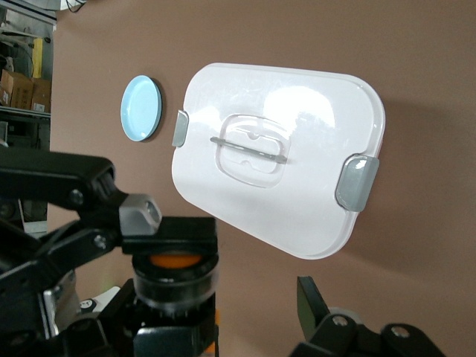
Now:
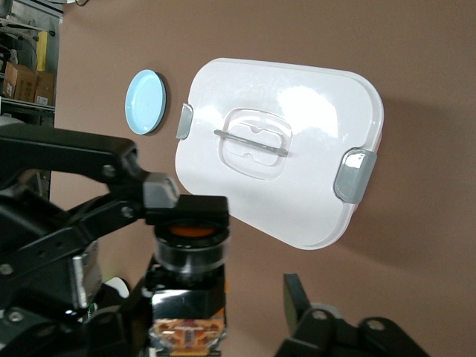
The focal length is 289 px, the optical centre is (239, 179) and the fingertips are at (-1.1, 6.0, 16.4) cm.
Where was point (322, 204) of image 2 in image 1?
[324, 212]
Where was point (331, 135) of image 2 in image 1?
[331, 141]
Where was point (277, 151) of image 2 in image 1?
[276, 158]
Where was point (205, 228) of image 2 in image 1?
[191, 256]
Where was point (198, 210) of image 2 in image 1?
[182, 236]
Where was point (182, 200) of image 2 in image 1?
[164, 224]
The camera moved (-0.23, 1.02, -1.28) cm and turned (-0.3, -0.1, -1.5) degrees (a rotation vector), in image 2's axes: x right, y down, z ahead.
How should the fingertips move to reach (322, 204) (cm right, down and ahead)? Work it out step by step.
In image 1: (324, 212)
Lens distortion: small
Without the rotation = (324, 212) rotated by (0.3, 0.1, 1.5) degrees = (324, 213)
Parallax in y = 213 - 204 = 9 px, too small to triangulate
Estimated depth ≈ 36.7 cm
Right of the camera = (x - centre x) · depth / focal length = (322 - 239) · 36.7 / 289 = 10.5 cm
Down from the camera = (y - centre y) · depth / focal length = (204 - 179) · 36.7 / 289 = 3.2 cm
Offset = (right, down, depth) - fingertips = (10.5, 3.2, 36.7) - (-1.1, 6.0, 16.4) = (11.6, -2.8, 20.3) cm
Would closing now pinch that exact spot? no
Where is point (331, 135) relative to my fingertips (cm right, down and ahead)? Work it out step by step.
In image 1: (331, 141)
Lens distortion: small
Without the rotation = (331, 141) rotated by (0.3, 0.1, 1.5) degrees = (333, 142)
Parallax in y = 142 - 135 = 7 px, too small to triangulate
Estimated depth ≈ 36.1 cm
Right of the camera = (x - centre x) · depth / focal length = (331 - 239) · 36.1 / 289 = 11.5 cm
Down from the camera = (y - centre y) · depth / focal length = (135 - 179) · 36.1 / 289 = -5.5 cm
Offset = (right, down, depth) - fingertips = (11.5, -5.5, 36.1) - (-1.1, 6.0, 16.4) = (12.6, -11.5, 19.7) cm
Would closing now pinch that exact spot? no
